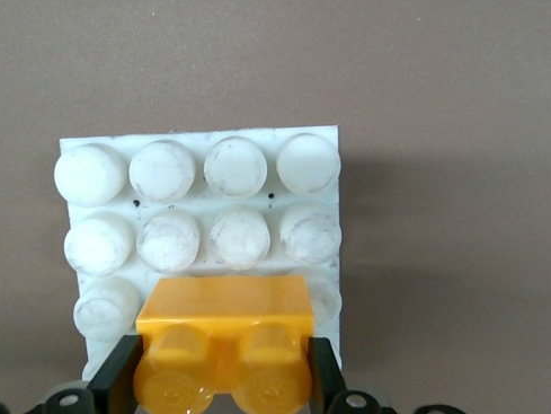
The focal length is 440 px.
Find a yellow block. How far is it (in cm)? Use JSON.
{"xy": [220, 334], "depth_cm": 14.8}
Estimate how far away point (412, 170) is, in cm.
21.2
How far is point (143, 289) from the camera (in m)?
0.21
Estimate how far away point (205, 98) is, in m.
0.20
